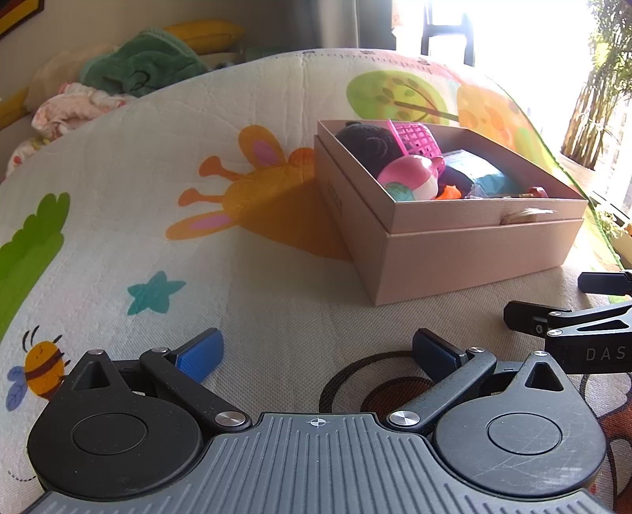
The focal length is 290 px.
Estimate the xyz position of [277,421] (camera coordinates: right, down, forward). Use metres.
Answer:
(-0.009, 0.037, 0.060)

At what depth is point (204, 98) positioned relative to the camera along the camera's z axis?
1.023 feet

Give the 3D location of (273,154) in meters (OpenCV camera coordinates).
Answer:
(-0.050, -0.122, 0.324)

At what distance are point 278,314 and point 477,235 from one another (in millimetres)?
126

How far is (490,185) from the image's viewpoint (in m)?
0.23

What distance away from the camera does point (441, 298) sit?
179 millimetres

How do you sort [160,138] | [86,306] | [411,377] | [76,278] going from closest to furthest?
[411,377], [86,306], [76,278], [160,138]

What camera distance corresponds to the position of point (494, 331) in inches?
6.13

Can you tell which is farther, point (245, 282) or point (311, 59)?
point (311, 59)

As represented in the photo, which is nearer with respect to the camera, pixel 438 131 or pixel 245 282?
pixel 245 282

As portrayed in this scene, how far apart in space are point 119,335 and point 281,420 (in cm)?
14.7

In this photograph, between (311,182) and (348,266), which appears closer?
(348,266)

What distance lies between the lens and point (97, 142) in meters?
0.28

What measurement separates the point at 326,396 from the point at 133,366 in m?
0.09

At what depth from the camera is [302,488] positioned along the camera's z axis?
0.133 feet

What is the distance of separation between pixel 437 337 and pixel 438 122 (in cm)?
37.3

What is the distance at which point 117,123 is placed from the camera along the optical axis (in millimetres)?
288

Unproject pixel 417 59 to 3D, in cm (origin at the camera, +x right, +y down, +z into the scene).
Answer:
(17.8, -35.4, 41.1)

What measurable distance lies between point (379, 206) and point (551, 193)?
19.1 cm

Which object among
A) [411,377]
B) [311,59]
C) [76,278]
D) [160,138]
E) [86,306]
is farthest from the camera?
[311,59]

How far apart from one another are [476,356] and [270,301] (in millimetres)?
124

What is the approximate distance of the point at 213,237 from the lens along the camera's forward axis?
0.23 metres

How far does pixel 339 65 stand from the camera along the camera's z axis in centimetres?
35.8
